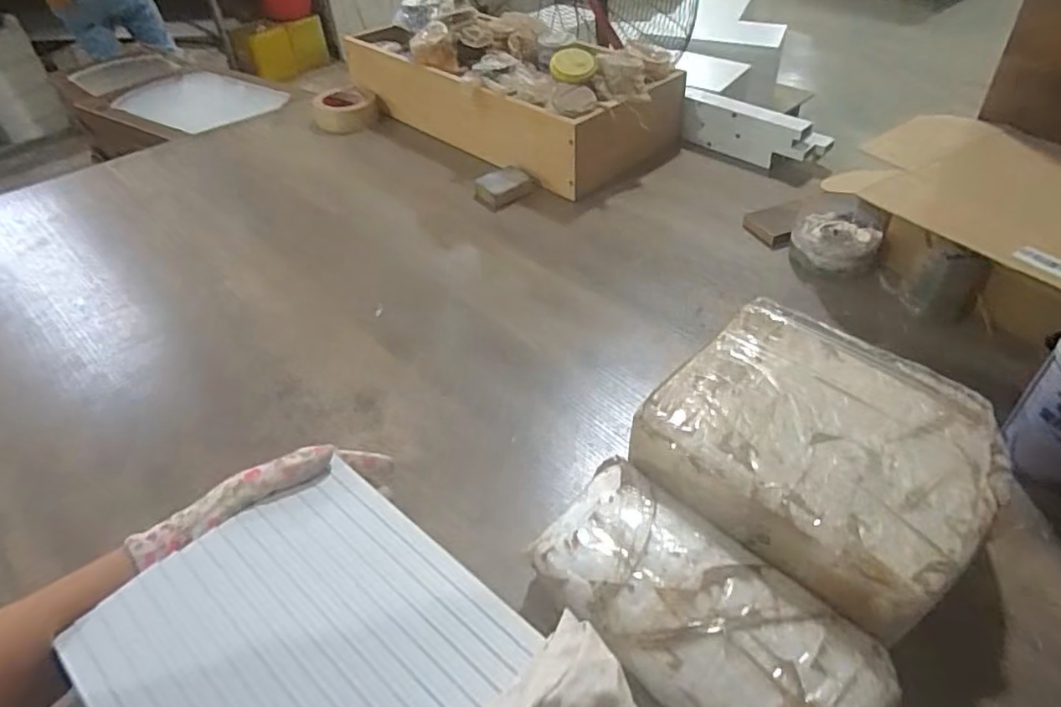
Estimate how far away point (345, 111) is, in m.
1.099
